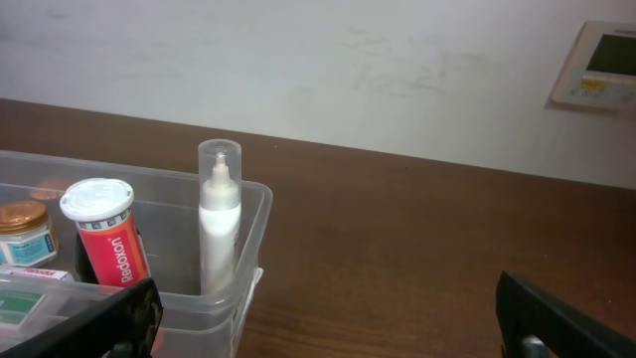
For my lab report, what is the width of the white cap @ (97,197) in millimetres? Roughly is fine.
37

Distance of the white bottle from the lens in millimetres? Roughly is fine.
235

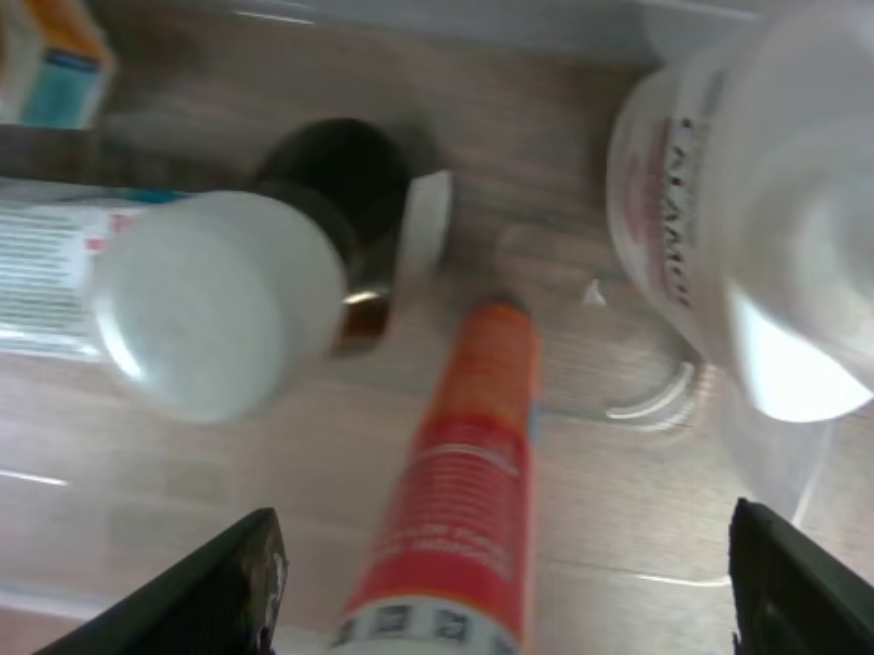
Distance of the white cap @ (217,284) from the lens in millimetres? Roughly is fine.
74

